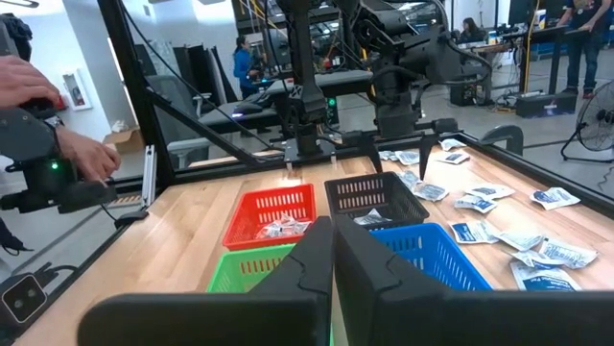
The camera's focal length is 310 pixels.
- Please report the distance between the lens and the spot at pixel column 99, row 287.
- 41.7 cm
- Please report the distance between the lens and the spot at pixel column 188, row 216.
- 58.8 cm
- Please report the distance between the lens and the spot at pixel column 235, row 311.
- 3.4 cm
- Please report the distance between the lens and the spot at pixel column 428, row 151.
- 50.6 cm
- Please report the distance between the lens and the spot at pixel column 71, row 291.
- 42.0 cm
